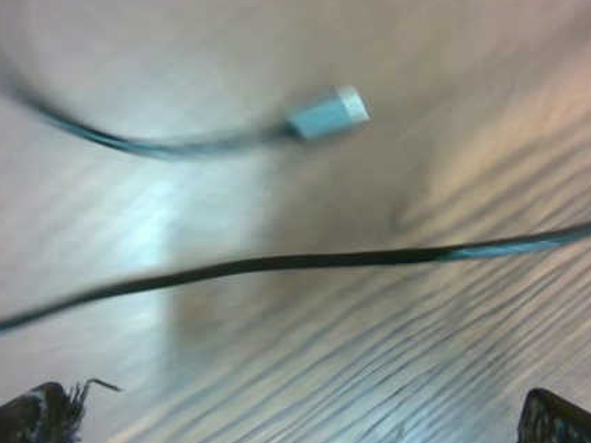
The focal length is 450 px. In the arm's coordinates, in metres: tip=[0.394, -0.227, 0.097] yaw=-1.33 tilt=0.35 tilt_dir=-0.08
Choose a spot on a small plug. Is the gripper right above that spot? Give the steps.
Small plug: pixel (332, 114)
Spot straight below the gripper: (276, 301)
Error right in the image ≈ 0.024 m
Error up in the image ≈ 0.080 m
Image right, in the arm's axes = (cos(yaw), sin(yaw)) = (cos(-1.33), sin(-1.33)) = (0.238, -0.971)
Image up, in the arm's axes = (-sin(yaw), cos(yaw)) = (0.971, 0.238)
Move = error right × image right + error up × image up = 0.024 × (0.238, -0.971) + 0.080 × (0.971, 0.238) = (0.083, -0.004) m
Goal = tip + move = (0.394, -0.227) + (0.083, -0.004) = (0.477, -0.231) m
Distance to move = √(0.083² + (-0.004)²) = 0.083 m
Lined up (within 0.02 m)? 0.083 ≥ 0.02, so no
